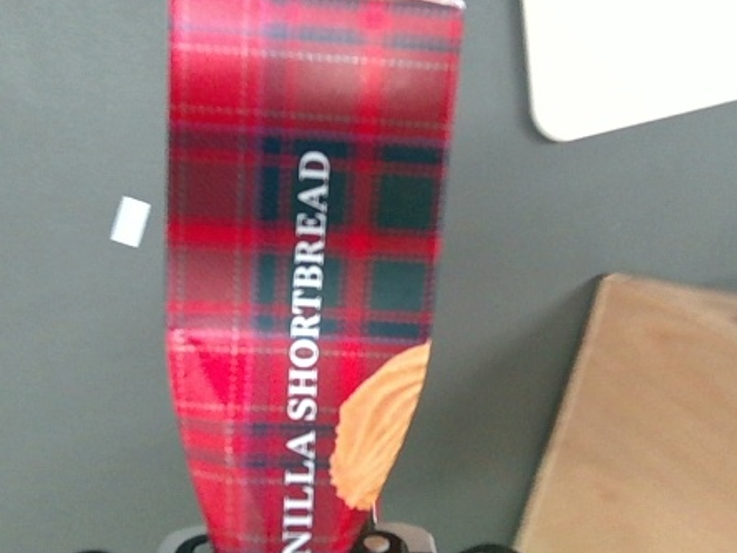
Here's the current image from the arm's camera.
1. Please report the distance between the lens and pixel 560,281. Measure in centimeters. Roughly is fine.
64 cm
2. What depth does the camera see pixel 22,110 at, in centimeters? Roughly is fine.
46 cm
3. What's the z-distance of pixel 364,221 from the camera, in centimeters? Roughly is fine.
9 cm
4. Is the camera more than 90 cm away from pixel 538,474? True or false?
False
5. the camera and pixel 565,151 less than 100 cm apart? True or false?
True
